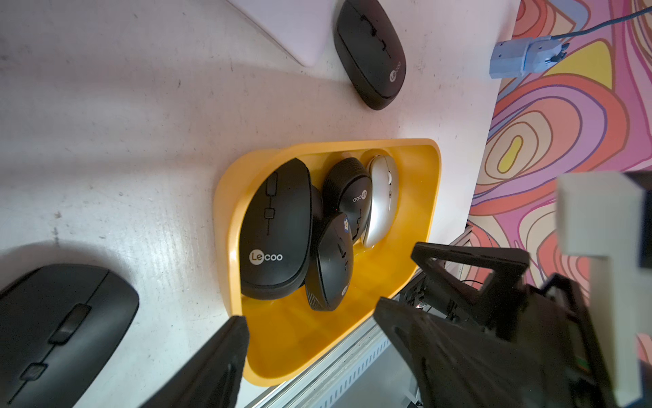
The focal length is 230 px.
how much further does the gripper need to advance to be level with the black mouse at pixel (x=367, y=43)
0.167 m
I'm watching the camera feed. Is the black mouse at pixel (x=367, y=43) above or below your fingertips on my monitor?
Above
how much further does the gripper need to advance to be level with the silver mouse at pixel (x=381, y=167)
0.183 m
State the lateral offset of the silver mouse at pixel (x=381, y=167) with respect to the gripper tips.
Right: 0.062 m
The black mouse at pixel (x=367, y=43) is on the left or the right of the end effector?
Right
